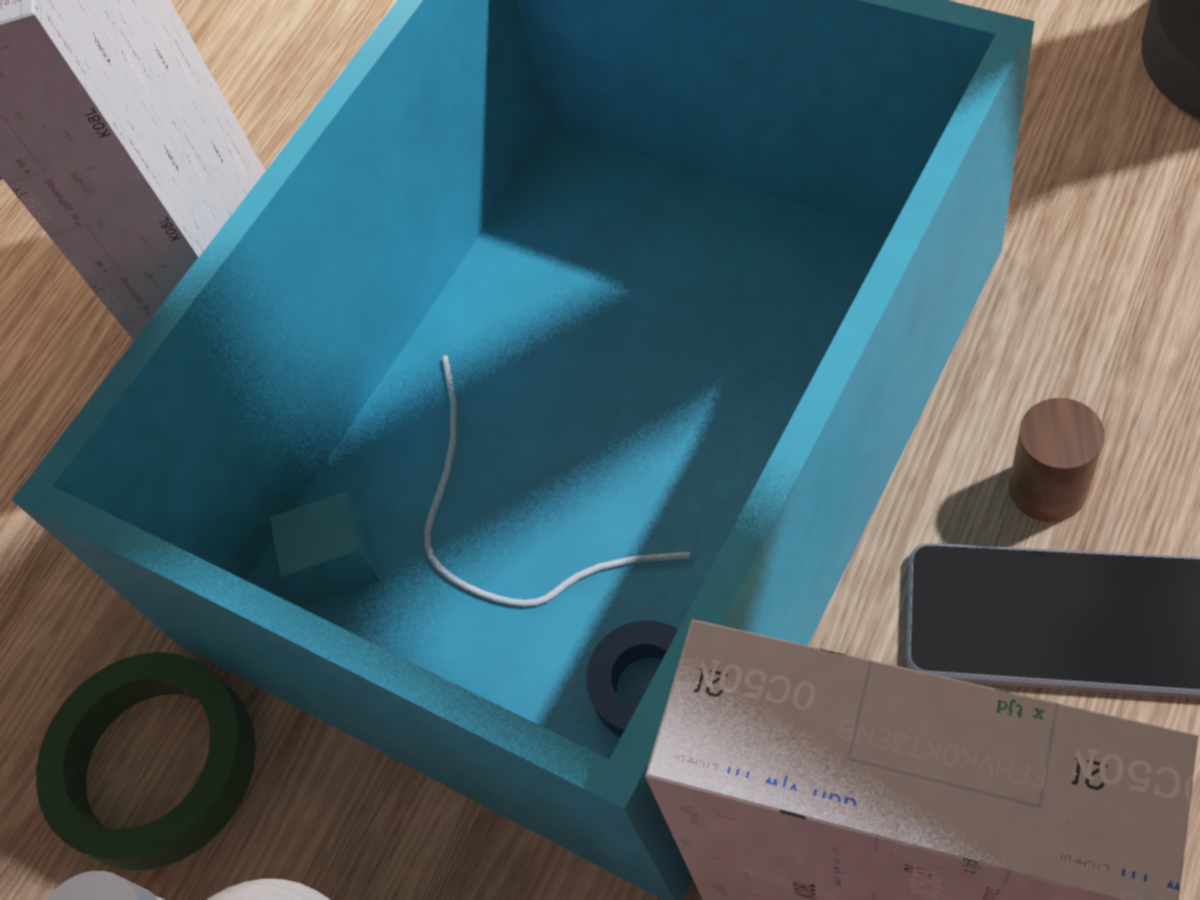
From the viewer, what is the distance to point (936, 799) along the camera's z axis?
0.423 meters

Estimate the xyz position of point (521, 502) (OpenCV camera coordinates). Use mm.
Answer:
(-42, 28, 743)

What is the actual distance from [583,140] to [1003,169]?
277 mm

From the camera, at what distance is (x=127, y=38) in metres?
0.654

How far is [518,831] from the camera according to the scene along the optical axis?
0.659 m

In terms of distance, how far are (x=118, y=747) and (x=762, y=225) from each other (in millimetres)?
455

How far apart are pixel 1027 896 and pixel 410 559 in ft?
1.297

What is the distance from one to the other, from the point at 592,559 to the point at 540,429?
86 mm

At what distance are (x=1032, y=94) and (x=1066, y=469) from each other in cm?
29.0

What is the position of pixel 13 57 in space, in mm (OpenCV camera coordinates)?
(-232, -155, 549)

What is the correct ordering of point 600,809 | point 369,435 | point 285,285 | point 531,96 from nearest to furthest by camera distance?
point 600,809
point 285,285
point 369,435
point 531,96

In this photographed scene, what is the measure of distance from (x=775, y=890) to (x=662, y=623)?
0.167 metres

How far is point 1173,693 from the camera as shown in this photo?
635 mm

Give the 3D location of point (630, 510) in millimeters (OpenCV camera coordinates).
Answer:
(16, 32, 730)

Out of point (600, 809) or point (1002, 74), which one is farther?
point (1002, 74)

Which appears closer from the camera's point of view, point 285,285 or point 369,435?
point 285,285

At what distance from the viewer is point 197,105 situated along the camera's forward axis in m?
0.754

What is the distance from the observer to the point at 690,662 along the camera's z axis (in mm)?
457

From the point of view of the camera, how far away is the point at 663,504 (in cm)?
72.8

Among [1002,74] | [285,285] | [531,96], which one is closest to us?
[1002,74]

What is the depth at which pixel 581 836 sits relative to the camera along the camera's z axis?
59.1 cm

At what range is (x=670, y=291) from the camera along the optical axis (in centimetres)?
79.5

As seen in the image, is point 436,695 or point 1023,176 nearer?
point 436,695
